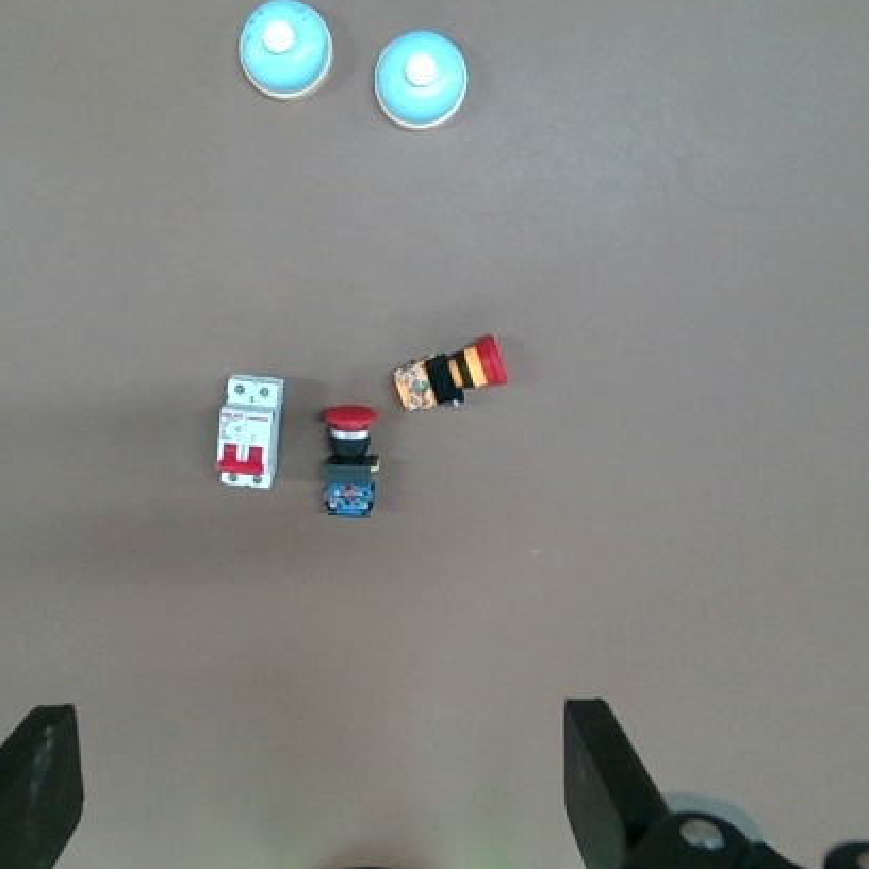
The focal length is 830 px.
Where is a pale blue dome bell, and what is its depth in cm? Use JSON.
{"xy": [282, 41], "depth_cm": 53.4}
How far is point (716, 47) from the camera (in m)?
0.563
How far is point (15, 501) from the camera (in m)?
0.646
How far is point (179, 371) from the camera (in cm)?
62.1
